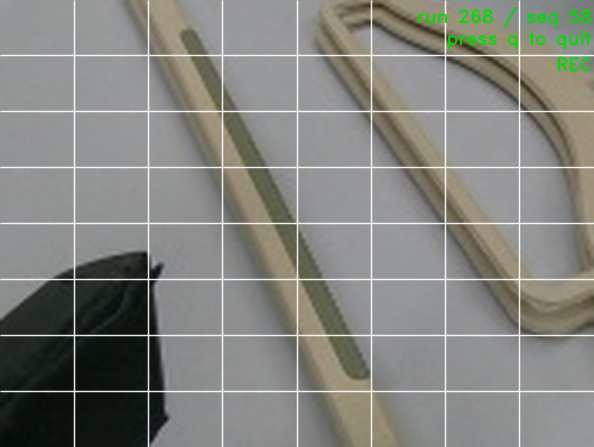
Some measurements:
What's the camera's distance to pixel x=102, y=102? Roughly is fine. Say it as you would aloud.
Twenty-seven centimetres
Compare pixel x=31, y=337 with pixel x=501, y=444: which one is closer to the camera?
Pixel x=31, y=337
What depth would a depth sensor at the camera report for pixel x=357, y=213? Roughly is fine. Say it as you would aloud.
Twenty-three centimetres
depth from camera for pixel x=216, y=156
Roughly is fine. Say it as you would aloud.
Twenty-four centimetres
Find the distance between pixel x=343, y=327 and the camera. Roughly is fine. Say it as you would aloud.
Twenty centimetres
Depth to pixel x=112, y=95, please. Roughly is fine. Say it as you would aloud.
Twenty-seven centimetres
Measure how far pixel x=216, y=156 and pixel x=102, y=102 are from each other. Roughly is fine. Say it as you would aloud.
Five centimetres
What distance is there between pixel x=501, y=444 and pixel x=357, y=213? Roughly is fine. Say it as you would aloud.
Eight centimetres
